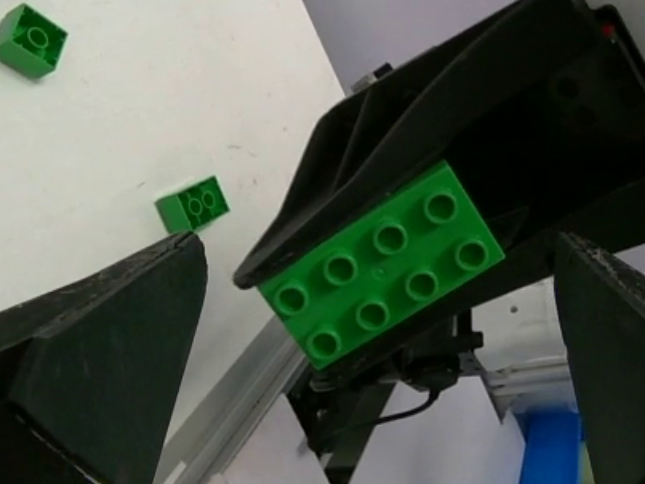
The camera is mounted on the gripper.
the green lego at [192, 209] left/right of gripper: Left.
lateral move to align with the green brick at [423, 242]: Right 12 mm.
